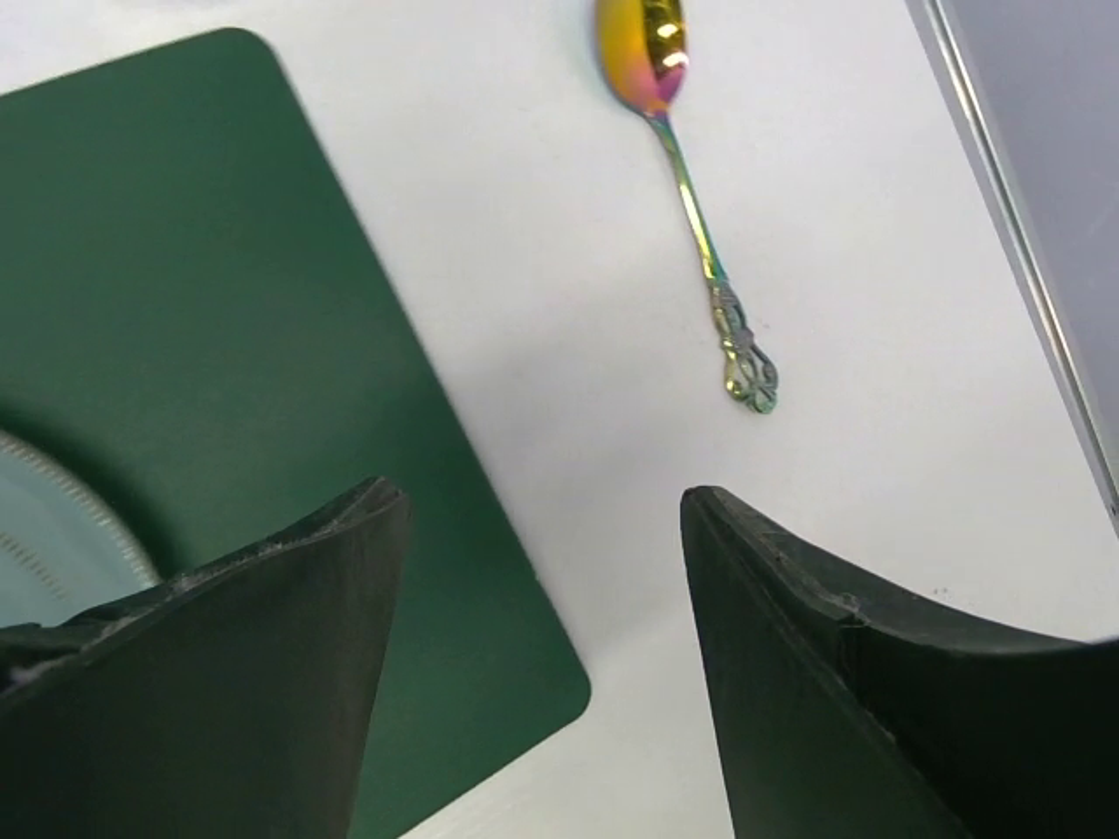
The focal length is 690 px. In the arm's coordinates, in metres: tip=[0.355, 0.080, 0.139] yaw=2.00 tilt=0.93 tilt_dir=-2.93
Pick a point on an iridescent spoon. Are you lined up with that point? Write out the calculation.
Iridescent spoon: pixel (642, 39)
Spot straight below the gripper: (458, 469)
Error right in the image ≈ 0.068 m
Error up in the image ≈ 0.173 m
Image right, in the arm's axes = (cos(yaw), sin(yaw)) = (cos(2.00), sin(2.00)) = (-0.416, 0.909)
Image up, in the arm's axes = (-sin(yaw), cos(yaw)) = (-0.909, -0.416)
Move = error right * image right + error up * image up = 0.068 * (-0.416, 0.909) + 0.173 * (-0.909, -0.416) = (-0.186, -0.010) m
New position = tip + move = (0.355, 0.080) + (-0.186, -0.010) = (0.169, 0.070) m
Distance to move = sqrt((-0.186)^2 + (-0.010)^2) = 0.186 m
Lined up (within 0.02 m)? 0.186 >= 0.02, so no
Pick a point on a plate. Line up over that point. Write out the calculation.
Plate: pixel (72, 560)
Spot straight below the gripper: (458, 469)
Error right in the image ≈ -0.128 m
Error up in the image ≈ -0.027 m
Image right, in the arm's axes = (cos(yaw), sin(yaw)) = (cos(2.00), sin(2.00)) = (-0.416, 0.909)
Image up, in the arm's axes = (-sin(yaw), cos(yaw)) = (-0.909, -0.416)
Move = error right * image right + error up * image up = -0.128 * (-0.416, 0.909) + (-0.027) * (-0.909, -0.416) = (0.078, -0.105) m
New position = tip + move = (0.355, 0.080) + (0.078, -0.105) = (0.433, -0.025) m
Distance to move = sqrt(0.078^2 + (-0.105)^2) = 0.131 m
Already lined up (within 0.02 m)? 0.131 >= 0.02, so no
